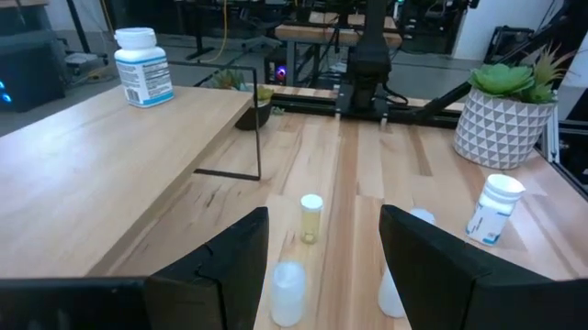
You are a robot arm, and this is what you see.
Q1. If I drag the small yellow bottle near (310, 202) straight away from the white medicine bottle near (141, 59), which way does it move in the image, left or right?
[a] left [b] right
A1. b

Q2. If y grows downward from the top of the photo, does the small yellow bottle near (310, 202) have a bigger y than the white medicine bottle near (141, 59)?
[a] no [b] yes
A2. b

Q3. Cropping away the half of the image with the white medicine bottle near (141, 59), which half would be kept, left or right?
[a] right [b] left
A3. a

